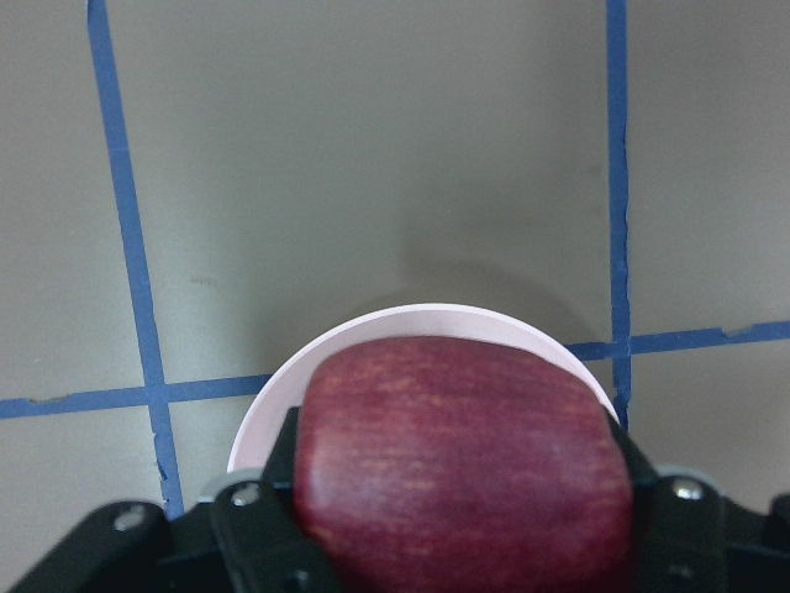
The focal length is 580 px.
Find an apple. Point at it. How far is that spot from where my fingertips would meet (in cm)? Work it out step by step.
Where the fingertips would meet: pixel (446, 434), depth ≈ 15.9 cm
Apple: pixel (459, 468), depth ≈ 11.2 cm
Ahead = object depth − fingertip depth = 11.2 − 15.9 = -4.7 cm
Right of the fingertips ≈ -0.1 cm
Down from the fingertips ≈ -0.5 cm
Distance = √(ahead² + right² + down²) = √((-4.7)² + (-0.1)² + (-0.5)²) = 4.7 cm
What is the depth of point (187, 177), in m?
0.278
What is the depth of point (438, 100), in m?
0.279
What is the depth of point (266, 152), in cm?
27.9
